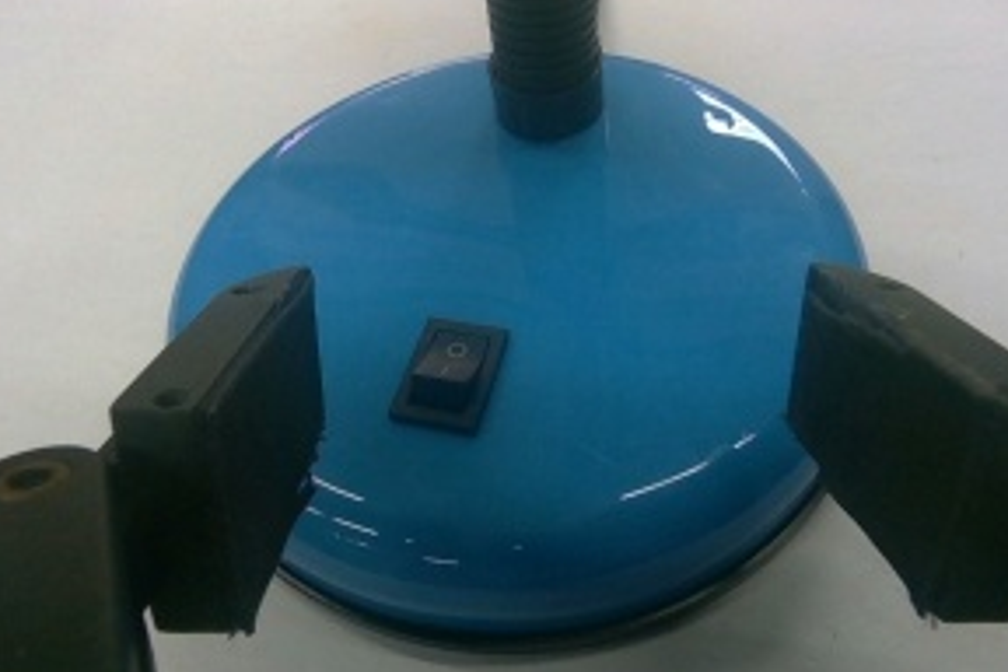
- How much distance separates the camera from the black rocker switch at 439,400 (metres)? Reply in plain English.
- Roughly 0.125 m from the viewpoint.
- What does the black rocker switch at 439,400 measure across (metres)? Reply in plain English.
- 0.015 m or so.
